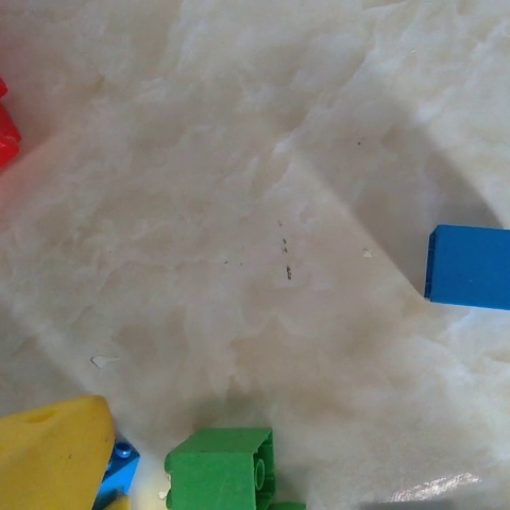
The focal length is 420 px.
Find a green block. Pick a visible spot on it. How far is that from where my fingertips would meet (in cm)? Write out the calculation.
Where the fingertips would meet: pixel (318, 417), depth ≈ 9.3 cm
Green block: pixel (225, 466), depth ≈ 17.8 cm
Ahead = object depth − fingertip depth = 17.8 − 9.3 = 8.5 cm
Right of the fingertips ≈ -3.9 cm
Down from the fingertips ≈ 5.3 cm
Total distance = √(ahead² + right² + down²) = √(8.5² + (-3.9)² + 5.3²) = 10.7 cm
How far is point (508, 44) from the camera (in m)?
0.199
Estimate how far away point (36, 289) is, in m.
0.234
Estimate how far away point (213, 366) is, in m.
0.214
